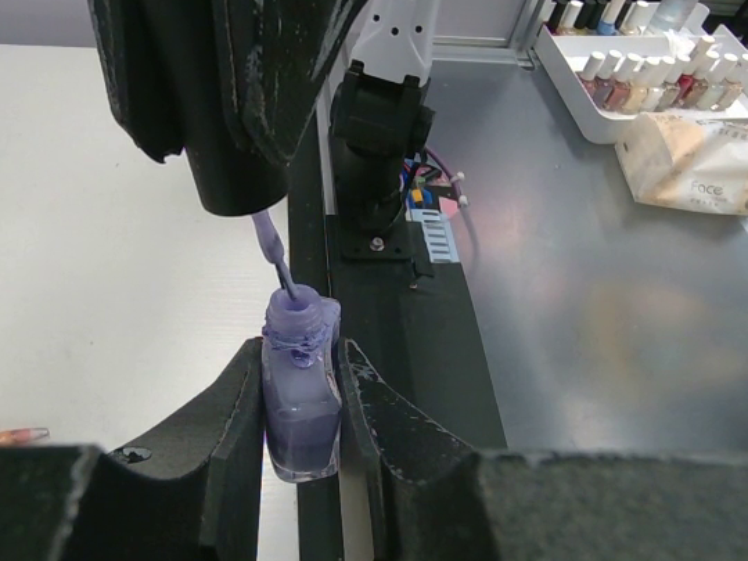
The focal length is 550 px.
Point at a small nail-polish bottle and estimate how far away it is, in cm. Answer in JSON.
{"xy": [619, 93], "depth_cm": 66.9}
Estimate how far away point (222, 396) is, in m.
0.104
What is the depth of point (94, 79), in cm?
65.6
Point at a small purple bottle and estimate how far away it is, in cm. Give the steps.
Location: (302, 399)
Edges: (300, 285), (303, 481)
Size in pixels = √((303 - 300)² + (481 - 285)²) = 196 px
Actual size ≈ 4.6 cm
Distance = focal length × actual size / size in pixels = 550 × 4.6 / 196 = 12.9 cm
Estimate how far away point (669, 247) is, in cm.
56.6
